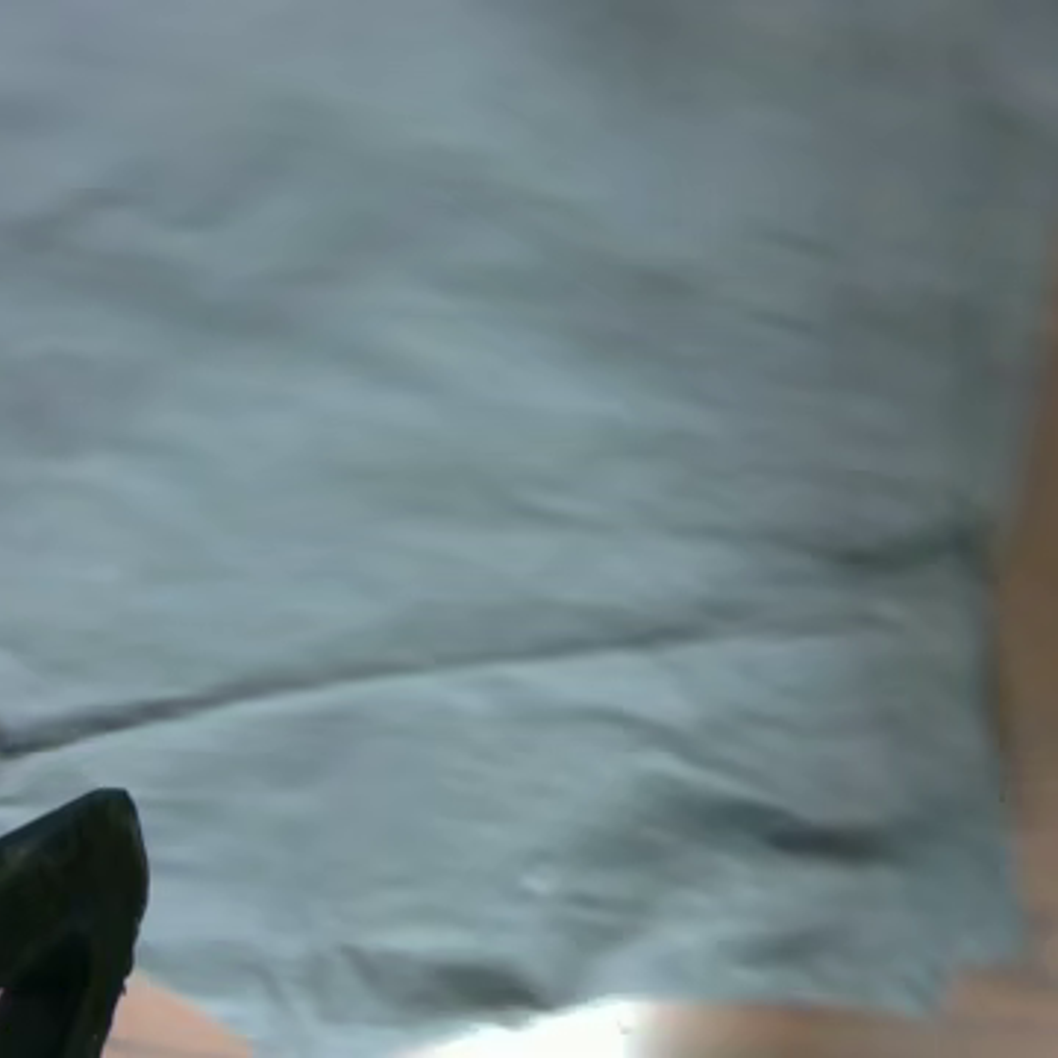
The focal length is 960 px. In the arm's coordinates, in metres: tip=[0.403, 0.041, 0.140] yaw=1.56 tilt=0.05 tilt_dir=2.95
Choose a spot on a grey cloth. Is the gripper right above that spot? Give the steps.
Grey cloth: at (360, 383)
Where the gripper would land: (612, 438)
Offset right in the picture ≈ -0.061 m
Offset up in the picture ≈ 0.013 m
Picture right, in the arm's axes = (cos(yaw), sin(yaw)) = (cos(1.56), sin(1.56)) = (0.011, 1.000)
Picture up, in the arm's axes = (-sin(yaw), cos(yaw)) = (-1.000, 0.011)
Move = offset right · picture right + offset up · picture up = -0.061 · (0.011, 1.000) + 0.013 · (-1.000, 0.011) = (-0.014, -0.061) m
Target = tip + move = (0.403, 0.041) + (-0.014, -0.061) = (0.389, -0.020) m
Length of the move = √((-0.014)² + (-0.061)²) = 0.063 m
Lined up (within 0.02 m)? 0.063 ≥ 0.02, so no
